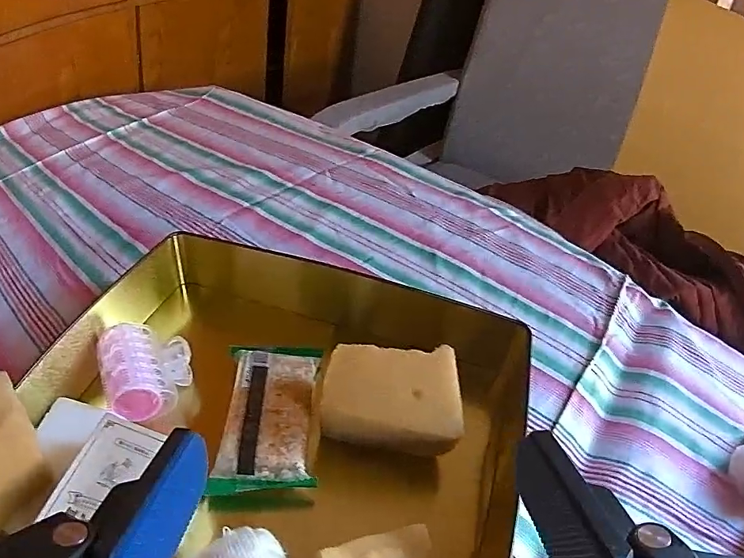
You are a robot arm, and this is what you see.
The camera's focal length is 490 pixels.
**Question:** If the green-edged snack packet located at (272, 422) were pushed toward the right edge of the photo, would it get horizontally farther from the pink hair roller located at (138, 370)?
**Answer:** Yes

**Question:** If a laser pointer held at the green-edged snack packet located at (272, 422) put its dot on the pink hair roller located at (138, 370), in which direction across the image was it shining, left or right?
**Answer:** Left

